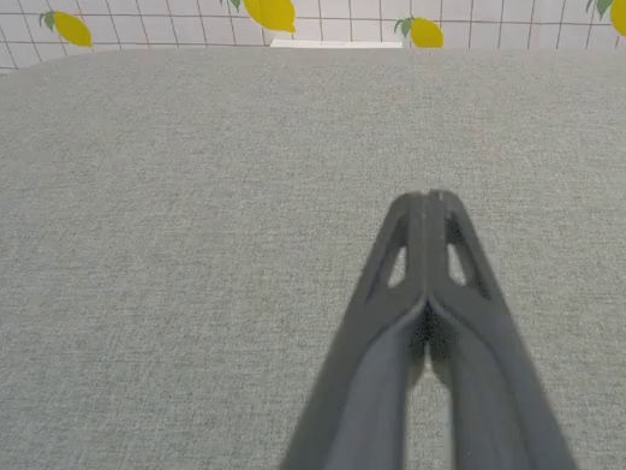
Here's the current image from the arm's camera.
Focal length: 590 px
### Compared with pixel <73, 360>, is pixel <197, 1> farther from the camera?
yes

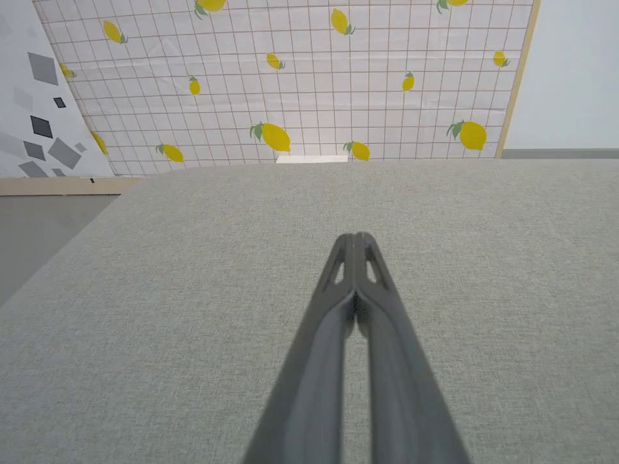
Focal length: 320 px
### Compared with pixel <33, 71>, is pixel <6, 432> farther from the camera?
no

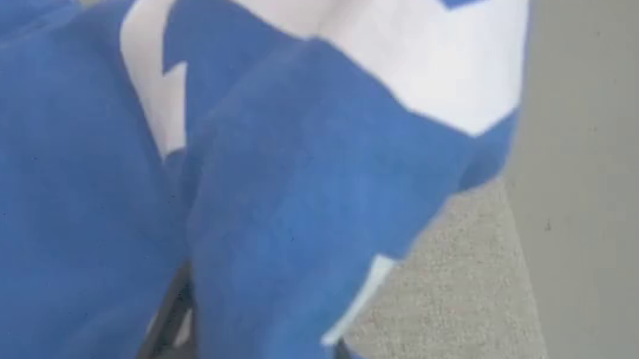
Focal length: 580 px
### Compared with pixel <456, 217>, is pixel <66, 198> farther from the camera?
no

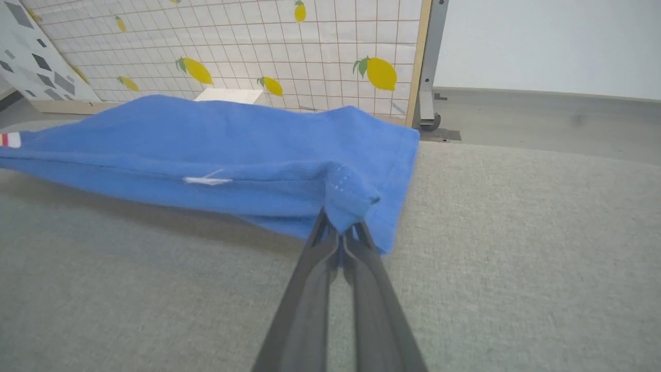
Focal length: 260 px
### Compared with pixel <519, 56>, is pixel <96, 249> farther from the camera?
no

